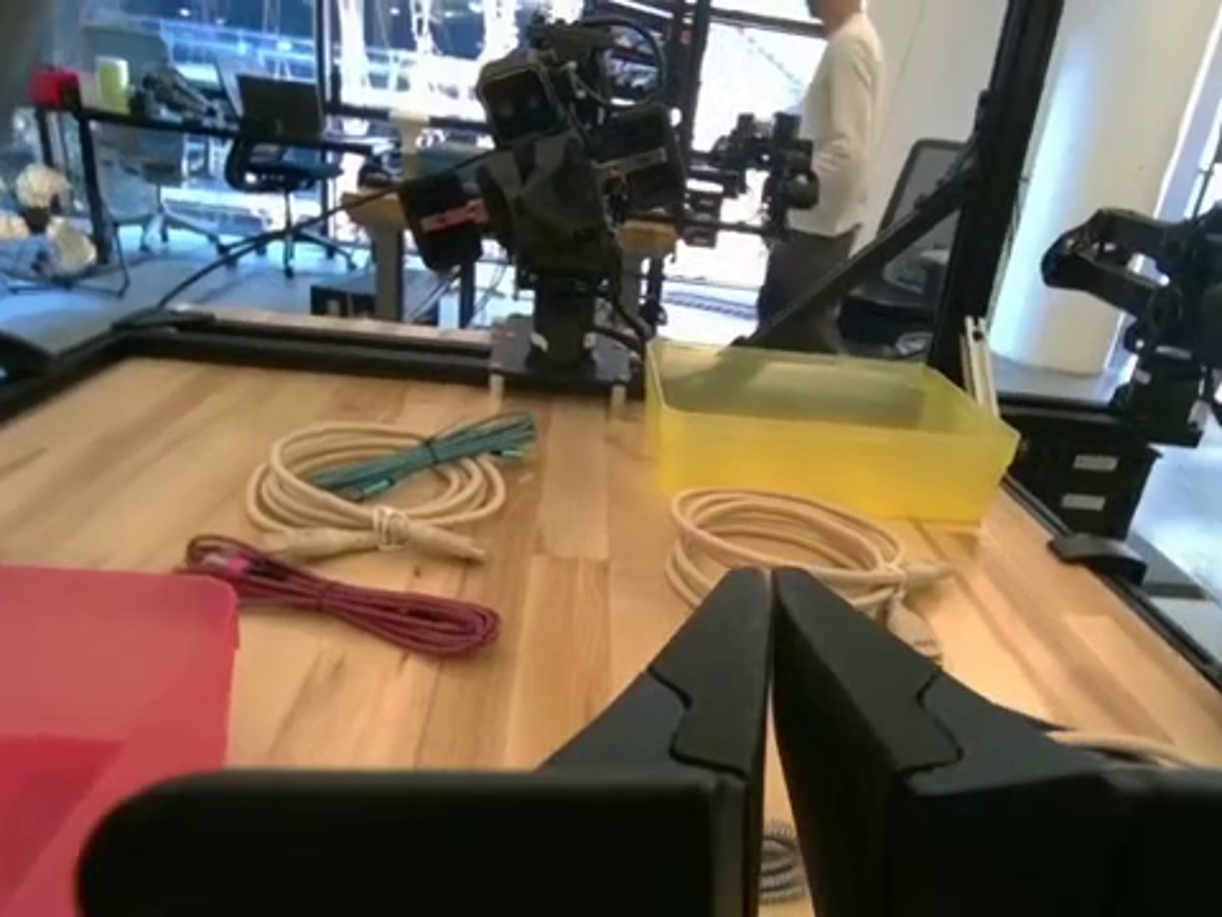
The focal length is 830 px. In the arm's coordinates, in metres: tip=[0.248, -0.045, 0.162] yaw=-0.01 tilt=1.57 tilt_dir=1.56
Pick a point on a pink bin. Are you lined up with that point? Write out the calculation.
Pink bin: at (54, 671)
Where the gripper would land if lowered straight down: below the picture
Error right in the picture ≈ -0.234 m
Error up in the picture ≈ 0.157 m
Picture right, in the arm's axes = (cos(yaw), sin(yaw)) = (cos(-0.01), sin(-0.01)) = (1.000, -0.010)
Picture up, in the arm's axes = (-sin(yaw), cos(yaw)) = (0.010, 1.000)
Move = error right × picture right + error up × picture up = -0.234 × (1.000, -0.010) + 0.157 × (0.010, 1.000) = (-0.232, 0.159) m
Target = tip + move = (0.248, -0.045) + (-0.232, 0.159) = (0.016, 0.114) m
Length of the move = √((-0.232)² + 0.159²) = 0.281 m
Lined up (within 0.02 m)? 0.281 ≥ 0.02, so no
